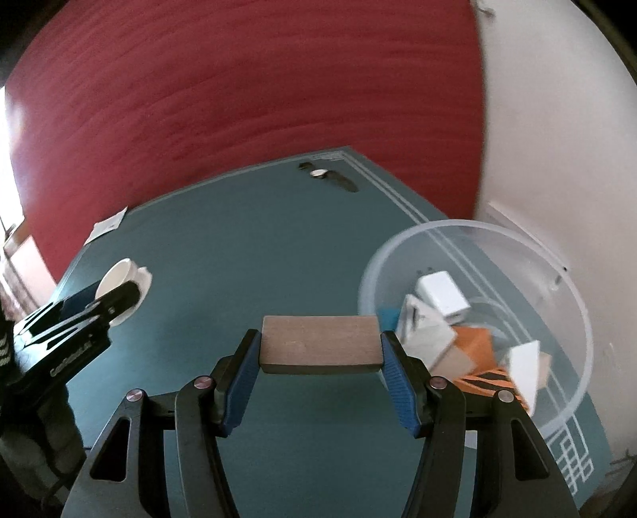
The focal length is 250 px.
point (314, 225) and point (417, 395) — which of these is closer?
point (417, 395)

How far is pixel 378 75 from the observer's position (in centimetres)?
46.5

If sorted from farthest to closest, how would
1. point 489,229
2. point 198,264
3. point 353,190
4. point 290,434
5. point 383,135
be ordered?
point 383,135 > point 353,190 > point 198,264 > point 489,229 > point 290,434

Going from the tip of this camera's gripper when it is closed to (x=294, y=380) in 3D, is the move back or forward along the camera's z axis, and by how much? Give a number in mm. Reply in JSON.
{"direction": "forward", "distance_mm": 39}

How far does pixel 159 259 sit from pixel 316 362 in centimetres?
31.9

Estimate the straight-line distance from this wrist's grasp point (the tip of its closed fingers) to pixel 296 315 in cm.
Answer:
8.8

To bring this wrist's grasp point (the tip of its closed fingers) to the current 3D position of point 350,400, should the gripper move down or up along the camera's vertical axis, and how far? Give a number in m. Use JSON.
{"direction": "down", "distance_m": 0.053}

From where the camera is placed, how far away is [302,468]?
119 millimetres

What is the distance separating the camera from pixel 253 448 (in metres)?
0.13

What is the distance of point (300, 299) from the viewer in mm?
228

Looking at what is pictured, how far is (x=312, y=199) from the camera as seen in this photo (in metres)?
0.37

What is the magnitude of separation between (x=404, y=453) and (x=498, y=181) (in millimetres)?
887

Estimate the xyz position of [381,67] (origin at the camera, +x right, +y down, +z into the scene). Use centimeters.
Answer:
(16.0, -51.6, 45.1)

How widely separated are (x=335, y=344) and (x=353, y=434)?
7.5 cm

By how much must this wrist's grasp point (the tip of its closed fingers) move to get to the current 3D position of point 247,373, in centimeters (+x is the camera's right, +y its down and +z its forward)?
(-3.0, 0.5, -3.8)

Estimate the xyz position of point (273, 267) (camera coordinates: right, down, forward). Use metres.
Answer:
(-0.049, -0.004, 0.267)

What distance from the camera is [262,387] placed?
0.17 meters

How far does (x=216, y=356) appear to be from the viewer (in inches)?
7.42

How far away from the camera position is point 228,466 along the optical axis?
0.391 feet

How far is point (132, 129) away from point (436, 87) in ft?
2.72

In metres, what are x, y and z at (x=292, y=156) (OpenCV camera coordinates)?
(-0.065, -0.282, 0.562)

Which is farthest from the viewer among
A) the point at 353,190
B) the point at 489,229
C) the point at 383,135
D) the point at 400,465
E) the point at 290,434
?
the point at 383,135

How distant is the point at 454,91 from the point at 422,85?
126 mm

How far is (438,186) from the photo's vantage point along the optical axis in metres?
0.70

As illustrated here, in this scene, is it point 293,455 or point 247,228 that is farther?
point 247,228

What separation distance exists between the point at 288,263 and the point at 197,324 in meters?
0.12

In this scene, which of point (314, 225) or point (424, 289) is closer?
point (424, 289)
